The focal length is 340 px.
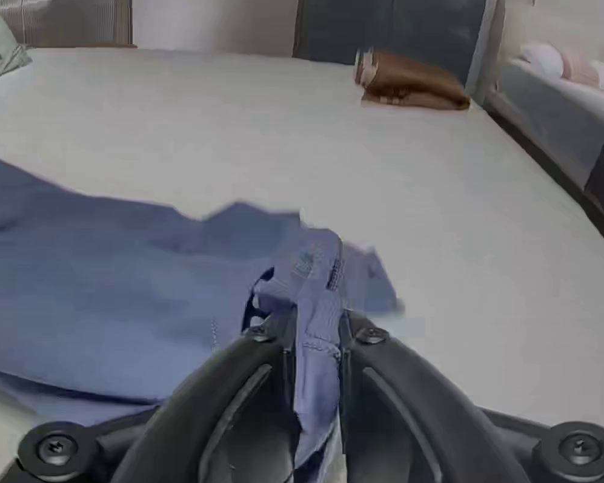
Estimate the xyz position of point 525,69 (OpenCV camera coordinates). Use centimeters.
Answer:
(150.4, -108.1, 176.7)

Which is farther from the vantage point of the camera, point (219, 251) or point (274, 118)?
point (274, 118)

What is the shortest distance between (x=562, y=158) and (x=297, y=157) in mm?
1678

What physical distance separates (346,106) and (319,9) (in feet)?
6.640

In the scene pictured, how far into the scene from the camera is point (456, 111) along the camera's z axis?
0.741 metres

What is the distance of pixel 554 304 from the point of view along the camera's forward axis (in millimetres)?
310

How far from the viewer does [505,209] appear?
43.8 cm

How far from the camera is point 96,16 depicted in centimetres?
173.0

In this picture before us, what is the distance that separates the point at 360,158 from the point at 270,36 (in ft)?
7.487

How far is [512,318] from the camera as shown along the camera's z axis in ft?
0.975

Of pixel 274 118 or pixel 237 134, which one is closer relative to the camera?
pixel 237 134

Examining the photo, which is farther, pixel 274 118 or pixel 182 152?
pixel 274 118

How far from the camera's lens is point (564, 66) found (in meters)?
1.680

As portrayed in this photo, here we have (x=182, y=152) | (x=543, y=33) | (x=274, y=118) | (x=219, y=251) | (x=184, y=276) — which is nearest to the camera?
(x=184, y=276)

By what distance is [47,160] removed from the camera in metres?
0.418

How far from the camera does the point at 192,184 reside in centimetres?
41.6

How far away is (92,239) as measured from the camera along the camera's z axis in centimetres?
29.5

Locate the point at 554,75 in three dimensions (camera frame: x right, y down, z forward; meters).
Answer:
(1.711, -1.037, 1.706)

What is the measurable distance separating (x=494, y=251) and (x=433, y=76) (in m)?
0.563

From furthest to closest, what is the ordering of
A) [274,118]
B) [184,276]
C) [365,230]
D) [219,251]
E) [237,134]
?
[274,118] > [237,134] > [365,230] > [219,251] > [184,276]

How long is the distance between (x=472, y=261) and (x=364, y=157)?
0.791 ft

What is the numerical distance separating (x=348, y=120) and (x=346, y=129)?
5.0 cm

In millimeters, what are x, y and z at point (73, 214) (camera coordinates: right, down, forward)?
(-244, -16, 320)
